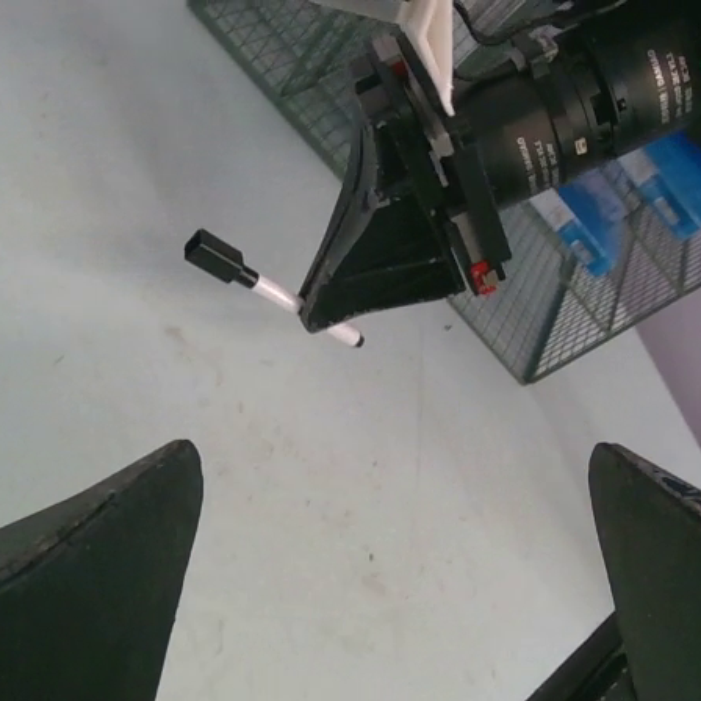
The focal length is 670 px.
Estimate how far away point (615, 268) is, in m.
0.538
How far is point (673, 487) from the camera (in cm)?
11.1
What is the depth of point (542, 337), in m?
0.627
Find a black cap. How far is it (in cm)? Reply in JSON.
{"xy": [208, 251], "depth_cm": 29.1}
